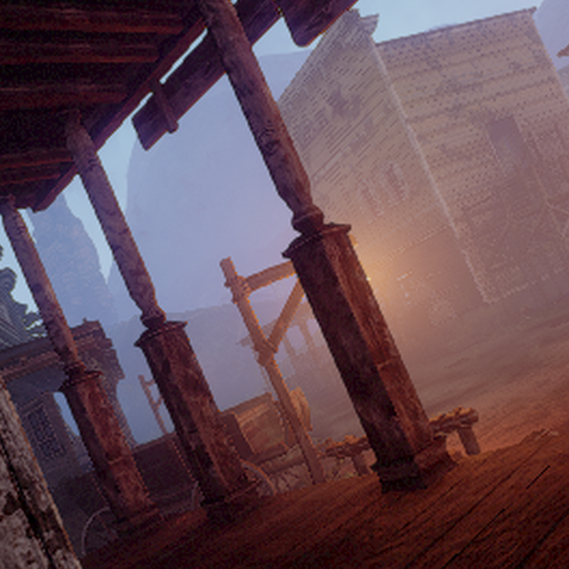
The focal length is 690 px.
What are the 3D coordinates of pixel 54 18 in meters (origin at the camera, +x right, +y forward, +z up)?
(-1.52, 4.71, 1.73)

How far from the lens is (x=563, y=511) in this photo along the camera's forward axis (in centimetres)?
273

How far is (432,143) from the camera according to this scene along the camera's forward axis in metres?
25.8

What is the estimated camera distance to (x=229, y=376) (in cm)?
6475

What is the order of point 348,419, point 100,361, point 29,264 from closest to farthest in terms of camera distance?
1. point 29,264
2. point 100,361
3. point 348,419

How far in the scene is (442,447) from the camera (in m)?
4.21

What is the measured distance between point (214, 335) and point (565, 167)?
163 feet

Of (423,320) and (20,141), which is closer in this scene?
(20,141)

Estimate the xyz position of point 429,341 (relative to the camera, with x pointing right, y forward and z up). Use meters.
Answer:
(4.79, 22.68, -1.97)

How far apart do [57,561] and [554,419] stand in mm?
7762

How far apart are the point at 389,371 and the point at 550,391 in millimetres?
7002

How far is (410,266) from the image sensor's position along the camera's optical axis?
28.0m

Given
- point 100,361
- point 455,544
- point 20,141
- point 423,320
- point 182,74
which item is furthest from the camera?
point 423,320

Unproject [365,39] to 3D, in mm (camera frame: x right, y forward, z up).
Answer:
(2956, 26107, 8857)

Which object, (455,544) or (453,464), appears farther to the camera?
(453,464)

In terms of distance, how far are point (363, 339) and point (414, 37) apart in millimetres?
24662

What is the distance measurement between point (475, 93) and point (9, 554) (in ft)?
91.0

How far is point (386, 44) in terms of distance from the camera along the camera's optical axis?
25.9 meters

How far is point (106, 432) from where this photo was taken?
22.2ft

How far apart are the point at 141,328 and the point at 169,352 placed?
7277 cm

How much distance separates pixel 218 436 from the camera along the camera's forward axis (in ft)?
18.4

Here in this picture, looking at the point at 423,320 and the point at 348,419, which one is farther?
the point at 423,320

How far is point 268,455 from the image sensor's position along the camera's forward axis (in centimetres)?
861
